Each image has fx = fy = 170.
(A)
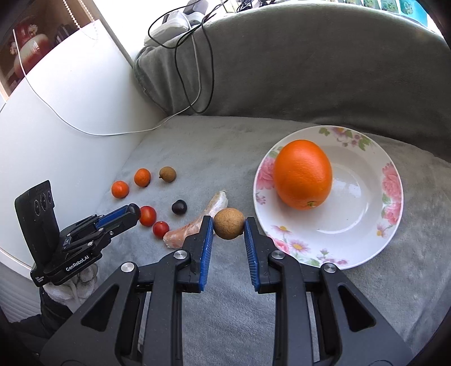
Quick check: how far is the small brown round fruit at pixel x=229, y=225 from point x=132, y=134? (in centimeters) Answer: around 42.7 cm
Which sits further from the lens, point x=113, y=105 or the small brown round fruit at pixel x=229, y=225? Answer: point x=113, y=105
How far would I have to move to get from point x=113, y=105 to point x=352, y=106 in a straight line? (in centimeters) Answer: around 51.9 cm
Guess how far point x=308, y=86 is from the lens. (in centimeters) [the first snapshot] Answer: around 22.4 cm
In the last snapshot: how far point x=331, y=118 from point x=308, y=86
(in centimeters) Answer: around 6.8 cm
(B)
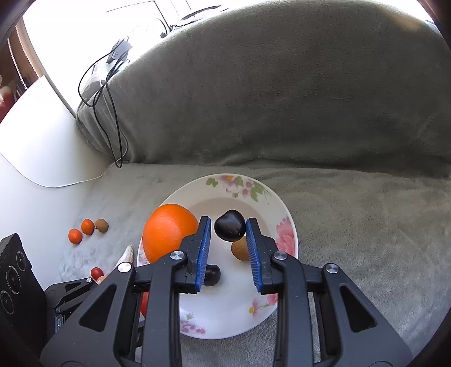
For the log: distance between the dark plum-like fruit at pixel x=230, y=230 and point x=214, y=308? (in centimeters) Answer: around 9.1 cm
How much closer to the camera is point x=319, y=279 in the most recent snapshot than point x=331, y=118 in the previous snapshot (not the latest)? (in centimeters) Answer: 18.3 cm
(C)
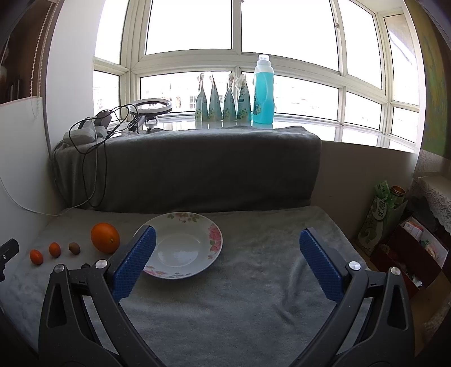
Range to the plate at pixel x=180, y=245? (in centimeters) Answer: around 32.8 cm
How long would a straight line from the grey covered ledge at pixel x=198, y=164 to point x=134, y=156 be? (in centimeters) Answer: around 16.1 cm
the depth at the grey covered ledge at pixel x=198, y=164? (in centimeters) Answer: around 40.8 cm
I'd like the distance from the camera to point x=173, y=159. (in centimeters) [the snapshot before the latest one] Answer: around 34.0 cm
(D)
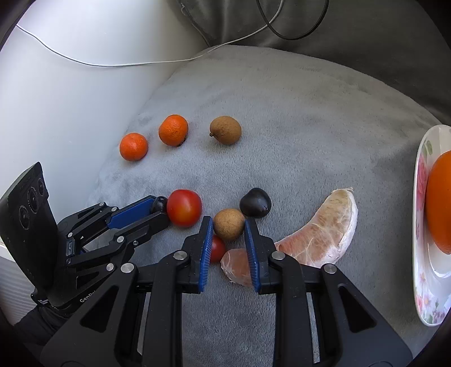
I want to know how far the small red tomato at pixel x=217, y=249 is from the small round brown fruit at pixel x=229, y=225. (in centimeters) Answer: around 2.1 cm
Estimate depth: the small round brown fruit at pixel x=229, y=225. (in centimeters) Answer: around 12.0 cm
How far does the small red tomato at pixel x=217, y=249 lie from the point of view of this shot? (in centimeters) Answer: around 12.2 cm
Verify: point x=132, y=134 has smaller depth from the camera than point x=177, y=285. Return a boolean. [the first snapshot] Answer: false
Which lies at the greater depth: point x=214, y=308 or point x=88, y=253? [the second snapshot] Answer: point x=88, y=253
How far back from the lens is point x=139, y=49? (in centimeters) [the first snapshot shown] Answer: around 34.0 cm
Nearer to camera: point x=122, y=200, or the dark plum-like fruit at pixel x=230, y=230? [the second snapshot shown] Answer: the dark plum-like fruit at pixel x=230, y=230
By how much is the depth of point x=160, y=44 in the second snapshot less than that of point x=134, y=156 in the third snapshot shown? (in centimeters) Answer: 23.3 cm
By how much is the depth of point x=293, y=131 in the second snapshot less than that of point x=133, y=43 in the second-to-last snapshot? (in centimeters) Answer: 58.6 cm
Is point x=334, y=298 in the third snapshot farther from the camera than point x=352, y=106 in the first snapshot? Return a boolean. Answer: false
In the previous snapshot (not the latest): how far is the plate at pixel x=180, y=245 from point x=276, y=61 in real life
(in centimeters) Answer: around 119.5 cm
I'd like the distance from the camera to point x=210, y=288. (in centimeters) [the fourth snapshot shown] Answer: around 12.1 cm
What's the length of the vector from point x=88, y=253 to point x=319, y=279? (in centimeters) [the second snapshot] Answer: around 40.9 cm
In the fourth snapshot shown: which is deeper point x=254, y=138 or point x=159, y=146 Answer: point x=159, y=146
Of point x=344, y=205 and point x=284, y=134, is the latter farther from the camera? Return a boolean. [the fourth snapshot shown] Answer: true
